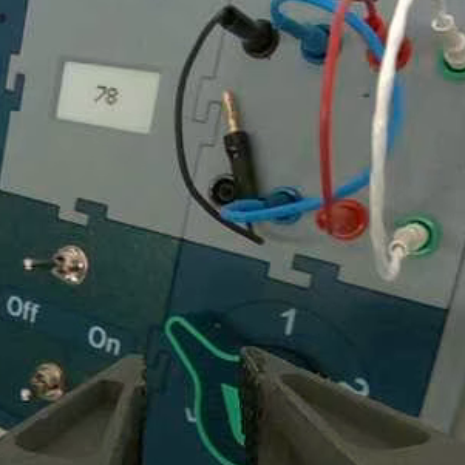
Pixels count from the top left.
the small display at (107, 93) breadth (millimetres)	24
